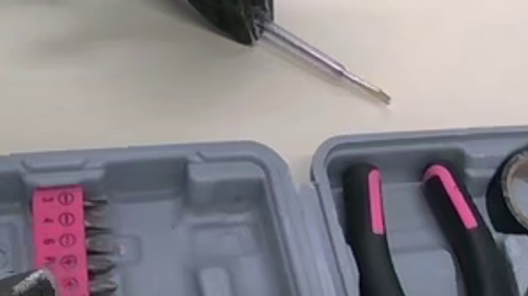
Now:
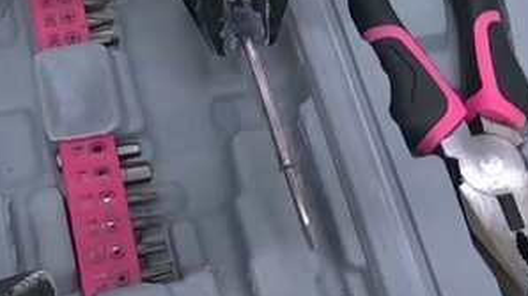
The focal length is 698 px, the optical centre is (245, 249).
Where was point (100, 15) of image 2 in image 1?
[103, 281]
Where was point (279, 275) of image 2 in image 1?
out of view
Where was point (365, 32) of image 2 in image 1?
out of view
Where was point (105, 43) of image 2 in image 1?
out of view
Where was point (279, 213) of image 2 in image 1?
out of view
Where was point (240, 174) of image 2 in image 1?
out of view
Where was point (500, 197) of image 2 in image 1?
out of view
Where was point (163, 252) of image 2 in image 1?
out of view
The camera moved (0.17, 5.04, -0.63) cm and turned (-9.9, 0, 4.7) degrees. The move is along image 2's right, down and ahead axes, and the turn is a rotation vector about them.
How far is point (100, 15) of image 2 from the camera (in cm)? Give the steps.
Match in image 1: (103, 281)
Lens distortion: small
Corrected for the turn = (103, 281) rotated by (9.9, 0, -4.7) degrees = (100, 172)
Shift in y = 172 - 15 = 157 px
Pixels from centre = 172 - 249 = -77 px
Depth = (focal length * move down - pixels from centre * move ahead) / shift = (698 * 5.04 - (-77) * (-0.63)) / 157 = (3517.92 - 48.51) / 157 = 3469.41 / 157 = 22.1 cm
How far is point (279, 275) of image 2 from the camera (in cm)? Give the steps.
Match in image 1: out of view, so can't triangulate
Estimated depth ~ 19.2 cm
